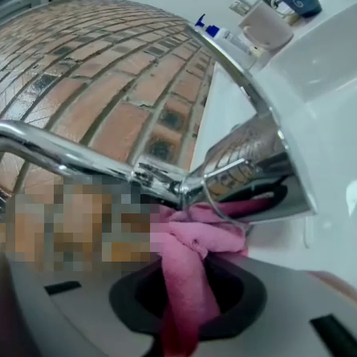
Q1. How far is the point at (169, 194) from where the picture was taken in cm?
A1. 8.8

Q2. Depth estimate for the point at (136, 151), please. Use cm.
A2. 15.3

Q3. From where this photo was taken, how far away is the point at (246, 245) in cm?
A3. 8.8

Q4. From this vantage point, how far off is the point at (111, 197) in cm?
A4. 13.7

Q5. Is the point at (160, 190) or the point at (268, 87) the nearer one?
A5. point at (160, 190)

